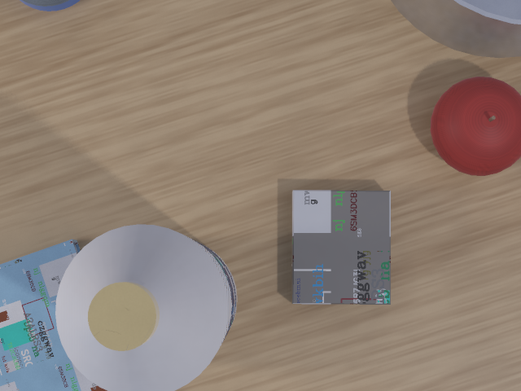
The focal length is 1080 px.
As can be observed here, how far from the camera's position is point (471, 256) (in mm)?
783

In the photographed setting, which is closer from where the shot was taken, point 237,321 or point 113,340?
point 113,340

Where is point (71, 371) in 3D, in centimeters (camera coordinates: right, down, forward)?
(-13.3, 12.4, 75.6)

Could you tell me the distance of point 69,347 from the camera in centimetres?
53.9

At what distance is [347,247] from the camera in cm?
75.8

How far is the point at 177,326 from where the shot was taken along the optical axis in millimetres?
508

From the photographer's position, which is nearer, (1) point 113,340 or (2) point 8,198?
(1) point 113,340

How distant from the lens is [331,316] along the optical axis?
0.780 meters

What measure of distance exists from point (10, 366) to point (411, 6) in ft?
1.244

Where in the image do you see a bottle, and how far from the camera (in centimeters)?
[144,309], 47.1 centimeters

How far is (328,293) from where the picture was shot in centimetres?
75.5

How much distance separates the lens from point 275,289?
0.781 metres

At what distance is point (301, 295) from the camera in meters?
0.755

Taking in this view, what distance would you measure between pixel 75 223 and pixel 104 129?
7.2 centimetres

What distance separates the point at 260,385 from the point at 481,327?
0.165 meters

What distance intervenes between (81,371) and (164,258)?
0.076 metres

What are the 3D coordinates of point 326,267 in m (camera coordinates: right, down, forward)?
(0.047, 0.051, 0.757)

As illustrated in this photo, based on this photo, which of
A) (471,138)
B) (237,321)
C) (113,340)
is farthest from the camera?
(237,321)
